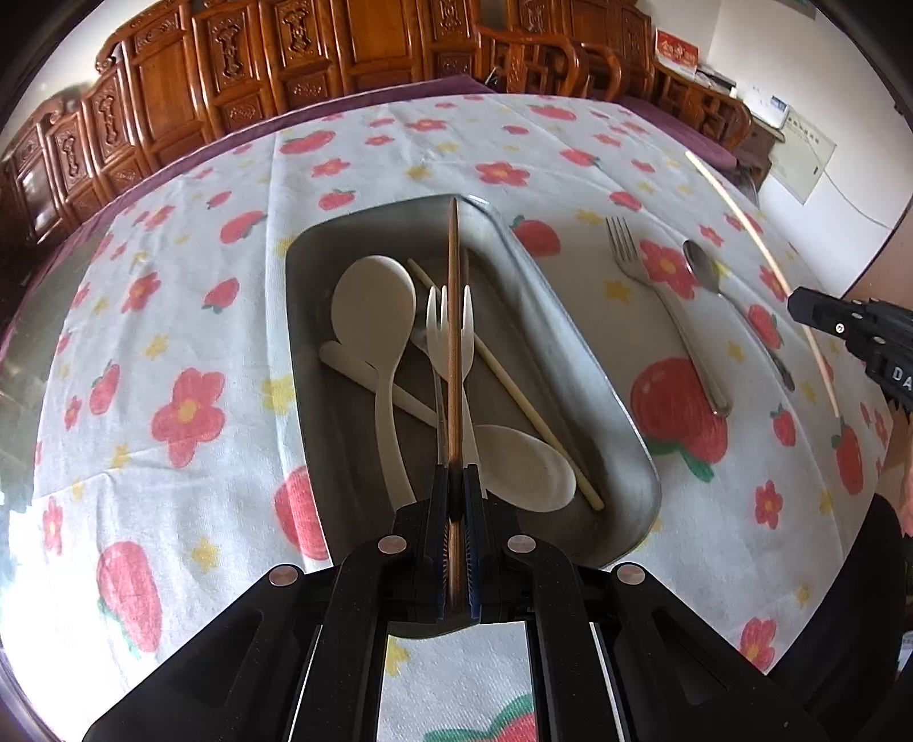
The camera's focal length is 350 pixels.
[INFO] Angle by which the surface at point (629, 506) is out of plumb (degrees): 0
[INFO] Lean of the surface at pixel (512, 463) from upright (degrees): 78
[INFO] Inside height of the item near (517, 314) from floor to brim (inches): 2.0
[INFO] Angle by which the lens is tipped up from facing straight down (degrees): 30
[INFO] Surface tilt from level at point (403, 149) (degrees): 0
